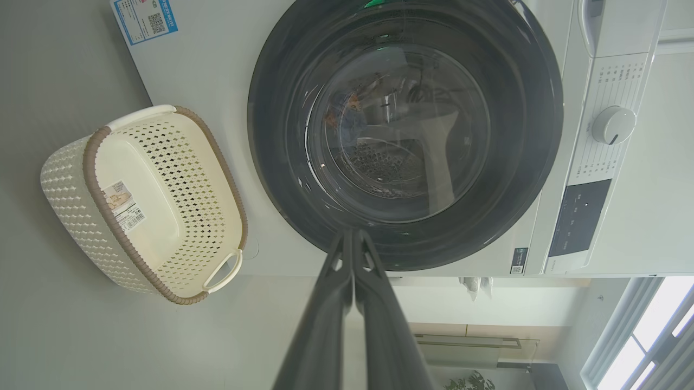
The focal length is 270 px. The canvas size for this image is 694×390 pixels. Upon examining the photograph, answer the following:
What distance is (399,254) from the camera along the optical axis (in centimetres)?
40.2

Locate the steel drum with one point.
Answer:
(380, 162)

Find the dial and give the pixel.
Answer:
(612,125)
